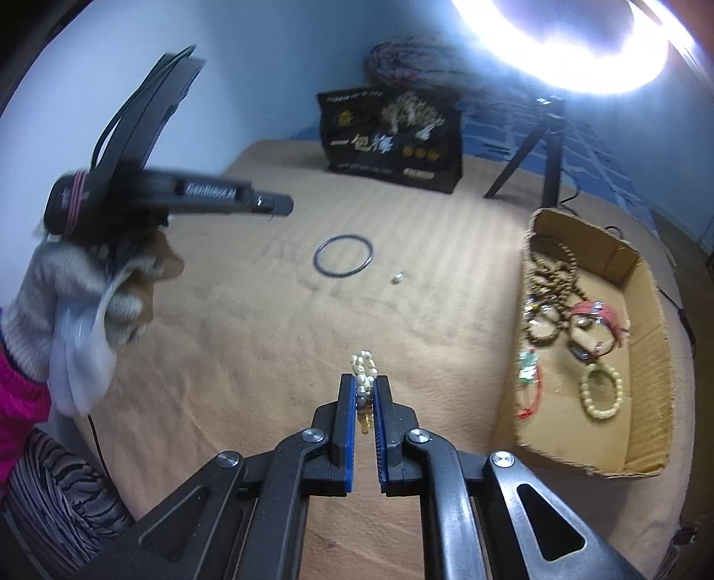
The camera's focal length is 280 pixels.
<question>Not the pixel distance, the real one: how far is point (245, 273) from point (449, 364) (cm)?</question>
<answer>26.6</answer>
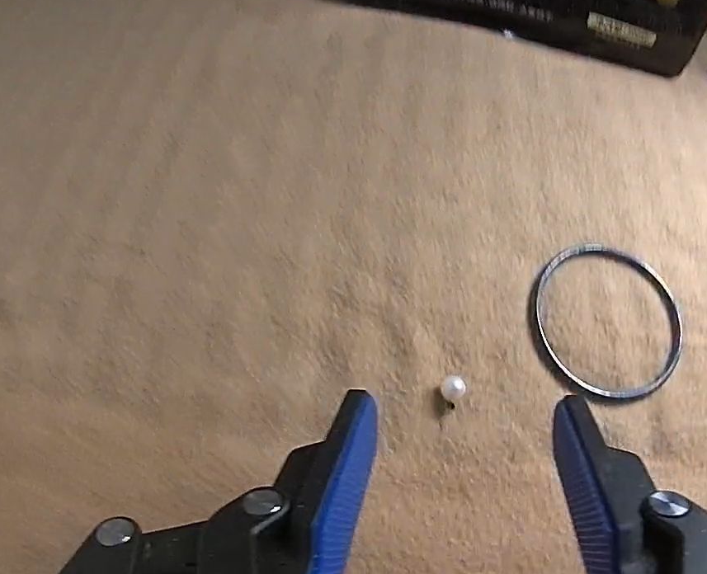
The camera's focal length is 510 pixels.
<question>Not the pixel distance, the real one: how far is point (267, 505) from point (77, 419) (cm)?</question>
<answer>12.3</answer>
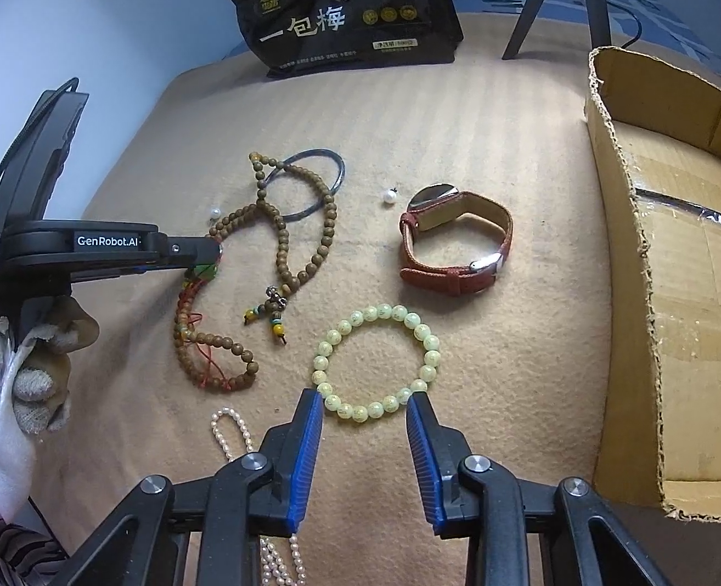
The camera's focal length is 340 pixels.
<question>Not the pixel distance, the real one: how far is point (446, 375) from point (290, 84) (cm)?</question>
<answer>35.4</answer>
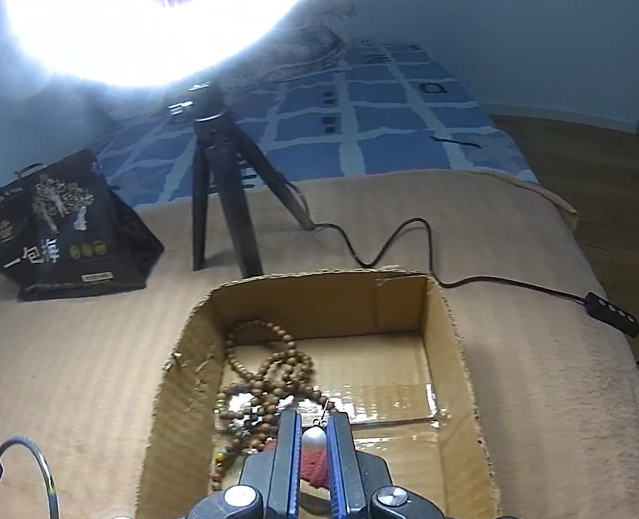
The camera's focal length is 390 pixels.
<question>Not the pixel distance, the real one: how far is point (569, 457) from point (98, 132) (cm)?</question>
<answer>129.1</answer>
